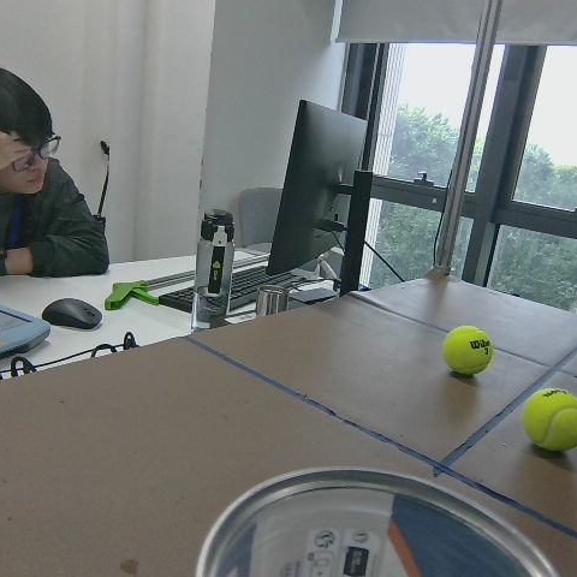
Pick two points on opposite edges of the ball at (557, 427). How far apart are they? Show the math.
Real span ≈ 6.5 cm
Edges: (557, 388), (557, 451)
Span in pixels = 451 - 388 = 63 px
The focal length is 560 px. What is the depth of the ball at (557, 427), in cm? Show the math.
Distance = focal length · real span / span in pixels = 560 · 6.5 / 63 = 57.8 cm
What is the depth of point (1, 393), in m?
0.57
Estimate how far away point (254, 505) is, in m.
0.45
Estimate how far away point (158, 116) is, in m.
2.42
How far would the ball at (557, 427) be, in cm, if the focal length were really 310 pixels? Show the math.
Distance = focal length · real span / span in pixels = 310 · 6.5 / 63 = 32.0 cm
